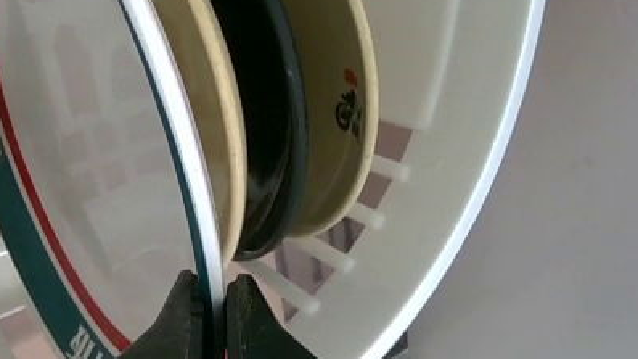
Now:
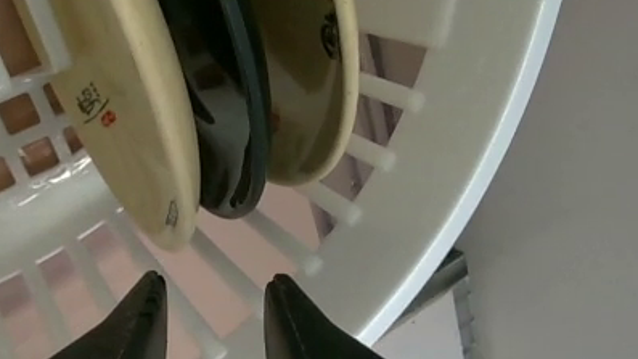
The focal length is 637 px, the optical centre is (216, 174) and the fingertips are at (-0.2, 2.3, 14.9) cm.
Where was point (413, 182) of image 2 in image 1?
[400, 238]
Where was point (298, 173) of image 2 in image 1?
[306, 225]
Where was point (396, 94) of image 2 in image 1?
[386, 166]
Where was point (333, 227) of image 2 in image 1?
[326, 278]
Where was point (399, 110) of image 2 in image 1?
[388, 180]
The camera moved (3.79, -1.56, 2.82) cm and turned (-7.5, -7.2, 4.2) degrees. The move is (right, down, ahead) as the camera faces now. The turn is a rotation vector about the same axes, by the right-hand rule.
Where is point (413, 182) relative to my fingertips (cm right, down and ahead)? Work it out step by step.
In image 1: (400, 238)
Lens distortion: small
Corrected for the turn = (400, 238) rotated by (7.5, 7.2, -4.2) degrees = (491, 138)
Disparity in x = 491 - 413 = 78 px
Pixels from centre = 491 - 216 = 275 px
Depth = (focal length * move right - pixels from centre * move ahead) / disparity = (637 * 3.79 - 275 * 2.82) / 78 = (2414.23 - 775.5) / 78 = 1638.73 / 78 = 21.0 cm
Right of the camera = (x - centre x) * depth / focal length = (413 - 216) * 21.0 / 637 = 6.5 cm
Down from the camera = (y - centre y) * depth / focal length = (182 - 174) * 21.0 / 637 = 0.3 cm
Offset = (right, down, depth) - fingertips = (6.5, 0.3, 21.0) - (-0.2, 2.3, 14.9) = (6.7, -2.0, 6.1) cm
Between the fingers? no
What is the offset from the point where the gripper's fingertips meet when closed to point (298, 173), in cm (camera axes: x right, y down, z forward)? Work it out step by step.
In image 1: (306, 225)
Lens distortion: small
Corrected for the turn = (306, 225) rotated by (7.5, 7.2, -4.2) degrees = (390, 132)
Disparity in x = 390 - 298 = 92 px
Pixels from centre = 390 - 216 = 174 px
Depth = (focal length * move right - pixels from centre * move ahead) / disparity = (637 * 3.79 - 174 * 2.82) / 92 = (2414.23 - 490.68) / 92 = 1923.55 / 92 = 20.9 cm
Right of the camera = (x - centre x) * depth / focal length = (298 - 216) * 20.9 / 637 = 2.7 cm
Down from the camera = (y - centre y) * depth / focal length = (173 - 174) * 20.9 / 637 = 0.0 cm
Offset = (right, down, depth) - fingertips = (2.7, 0.0, 20.9) - (-0.2, 2.3, 14.9) = (2.9, -2.3, 6.0) cm
Between the fingers? no
